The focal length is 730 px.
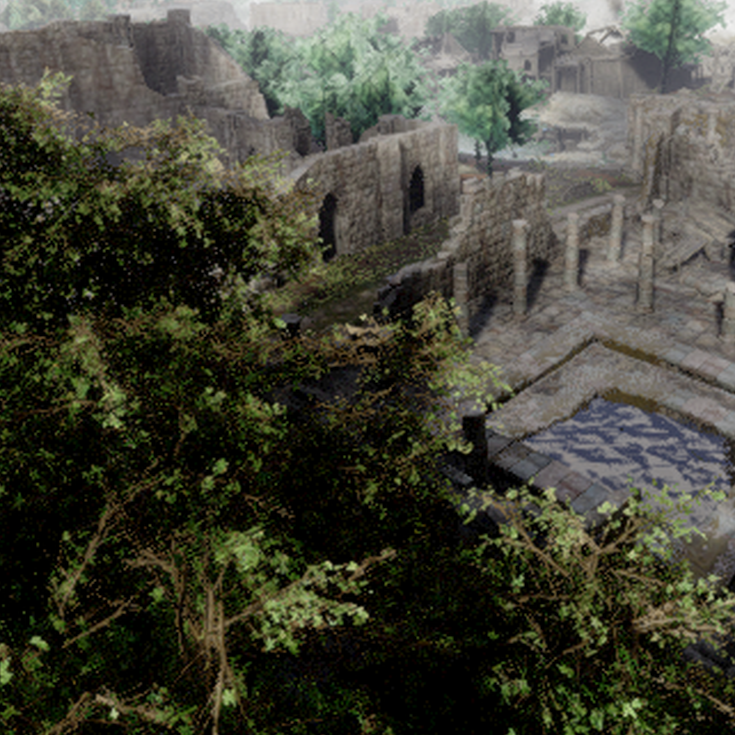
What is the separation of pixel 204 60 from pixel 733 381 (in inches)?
1980

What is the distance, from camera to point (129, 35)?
2241 inches

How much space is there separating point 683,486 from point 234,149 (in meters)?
40.0

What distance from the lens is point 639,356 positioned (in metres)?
25.1

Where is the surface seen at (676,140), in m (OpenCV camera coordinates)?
(16.60, -12.06, 36.16)

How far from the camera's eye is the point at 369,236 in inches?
1634

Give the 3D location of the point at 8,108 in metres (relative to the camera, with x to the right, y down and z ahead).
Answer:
(-5.55, -4.10, 11.86)

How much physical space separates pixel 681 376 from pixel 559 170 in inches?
1356

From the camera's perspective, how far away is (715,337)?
25798 mm

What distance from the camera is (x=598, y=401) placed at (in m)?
23.6

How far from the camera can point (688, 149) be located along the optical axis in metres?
35.9

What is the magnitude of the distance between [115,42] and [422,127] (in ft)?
93.8

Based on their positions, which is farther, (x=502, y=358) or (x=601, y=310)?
(x=601, y=310)

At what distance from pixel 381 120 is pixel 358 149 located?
7.88 metres

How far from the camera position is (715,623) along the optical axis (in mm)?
5538

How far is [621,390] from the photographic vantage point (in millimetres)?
23963

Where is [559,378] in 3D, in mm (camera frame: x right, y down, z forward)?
(6671, 369, 24941)

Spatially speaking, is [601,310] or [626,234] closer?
[601,310]

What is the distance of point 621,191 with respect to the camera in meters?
46.8

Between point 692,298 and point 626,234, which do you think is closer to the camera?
point 692,298

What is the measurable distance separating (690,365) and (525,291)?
685cm

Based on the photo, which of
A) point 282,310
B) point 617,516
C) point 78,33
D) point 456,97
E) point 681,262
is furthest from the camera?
point 78,33

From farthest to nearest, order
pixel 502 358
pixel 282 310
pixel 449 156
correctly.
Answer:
pixel 449 156 > pixel 282 310 > pixel 502 358
